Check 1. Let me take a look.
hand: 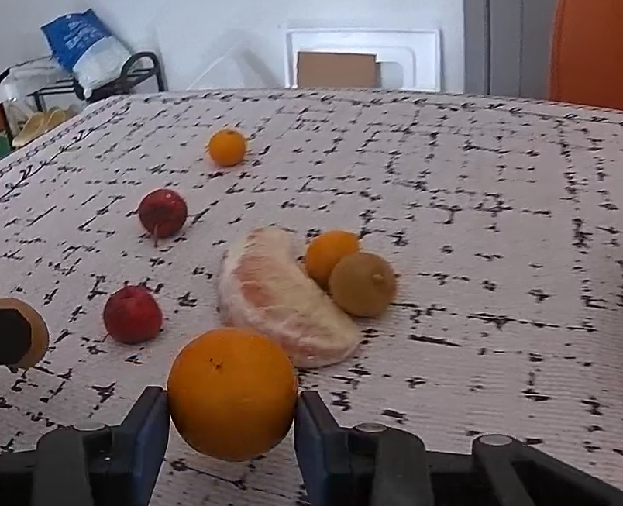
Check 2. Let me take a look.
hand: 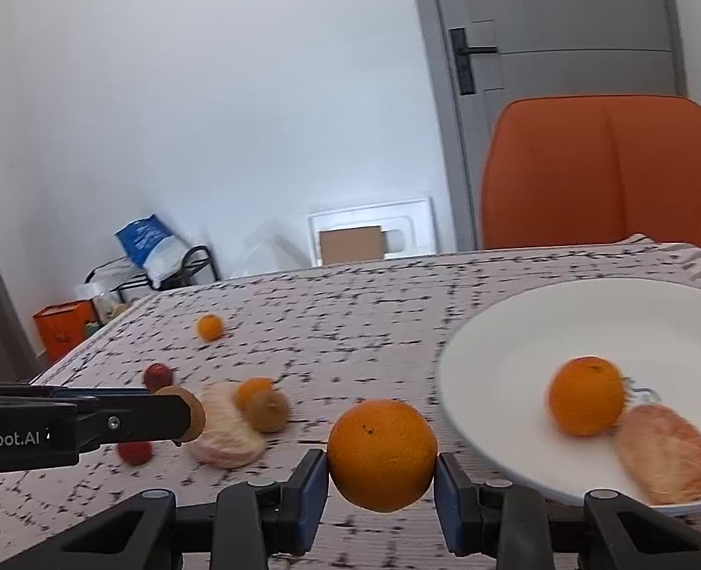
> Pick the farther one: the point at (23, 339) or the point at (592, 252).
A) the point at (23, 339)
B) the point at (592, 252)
A
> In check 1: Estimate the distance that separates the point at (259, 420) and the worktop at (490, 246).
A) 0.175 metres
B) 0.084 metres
A
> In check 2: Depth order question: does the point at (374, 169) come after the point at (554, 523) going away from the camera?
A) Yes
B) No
A
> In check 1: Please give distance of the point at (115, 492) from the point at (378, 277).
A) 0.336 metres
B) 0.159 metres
B
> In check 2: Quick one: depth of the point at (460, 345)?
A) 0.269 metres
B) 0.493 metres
A
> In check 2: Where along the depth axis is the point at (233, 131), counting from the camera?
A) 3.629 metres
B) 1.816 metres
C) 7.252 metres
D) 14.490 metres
B
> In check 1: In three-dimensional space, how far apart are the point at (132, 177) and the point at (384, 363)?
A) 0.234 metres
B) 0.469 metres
A
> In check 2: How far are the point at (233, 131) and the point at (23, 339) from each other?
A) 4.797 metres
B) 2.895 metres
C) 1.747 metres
C
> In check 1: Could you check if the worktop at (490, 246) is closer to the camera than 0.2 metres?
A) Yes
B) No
B
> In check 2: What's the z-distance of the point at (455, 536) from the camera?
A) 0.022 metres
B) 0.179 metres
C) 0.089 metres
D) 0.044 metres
C
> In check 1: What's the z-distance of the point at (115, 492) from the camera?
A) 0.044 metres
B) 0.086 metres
B
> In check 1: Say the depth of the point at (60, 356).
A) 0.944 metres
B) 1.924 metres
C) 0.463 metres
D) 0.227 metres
D
